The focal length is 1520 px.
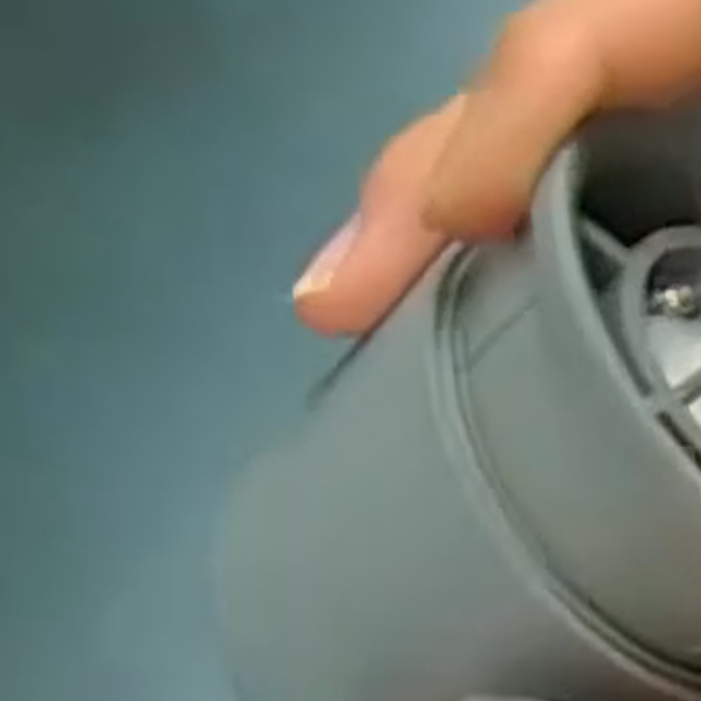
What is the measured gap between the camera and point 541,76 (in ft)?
0.425

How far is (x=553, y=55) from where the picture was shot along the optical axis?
0.129m

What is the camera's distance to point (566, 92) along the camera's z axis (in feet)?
0.427

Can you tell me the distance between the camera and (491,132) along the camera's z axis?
131 mm

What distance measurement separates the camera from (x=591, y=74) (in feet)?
0.426

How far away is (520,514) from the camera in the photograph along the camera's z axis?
0.430 feet

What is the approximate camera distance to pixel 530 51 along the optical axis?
5.09 inches

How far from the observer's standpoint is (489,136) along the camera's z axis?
132 millimetres
